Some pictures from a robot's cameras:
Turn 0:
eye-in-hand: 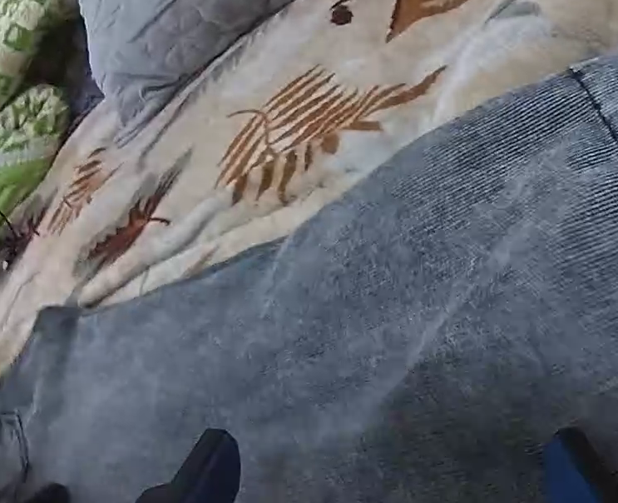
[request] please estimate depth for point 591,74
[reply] About 13.9 cm.
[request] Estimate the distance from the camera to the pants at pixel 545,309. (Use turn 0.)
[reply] About 11.8 cm.
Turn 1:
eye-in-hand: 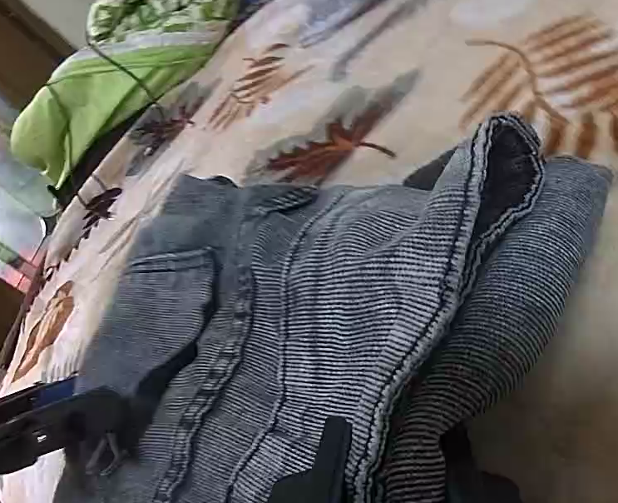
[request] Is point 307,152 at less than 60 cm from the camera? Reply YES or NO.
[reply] YES.
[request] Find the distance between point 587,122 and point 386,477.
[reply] About 17.7 cm.
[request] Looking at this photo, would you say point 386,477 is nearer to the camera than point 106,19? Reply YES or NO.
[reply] YES.
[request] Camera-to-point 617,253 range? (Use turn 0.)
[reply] About 11.3 cm.
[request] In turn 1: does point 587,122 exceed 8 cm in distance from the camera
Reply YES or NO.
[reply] YES.
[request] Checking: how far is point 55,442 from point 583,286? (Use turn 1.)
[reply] About 21.6 cm.
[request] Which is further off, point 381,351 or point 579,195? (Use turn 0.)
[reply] Point 381,351.
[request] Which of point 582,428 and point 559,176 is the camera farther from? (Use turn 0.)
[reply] Point 559,176.
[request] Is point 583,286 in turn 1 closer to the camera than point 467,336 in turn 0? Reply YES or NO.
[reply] NO.
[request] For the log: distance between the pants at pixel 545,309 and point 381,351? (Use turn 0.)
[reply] About 5.1 cm.
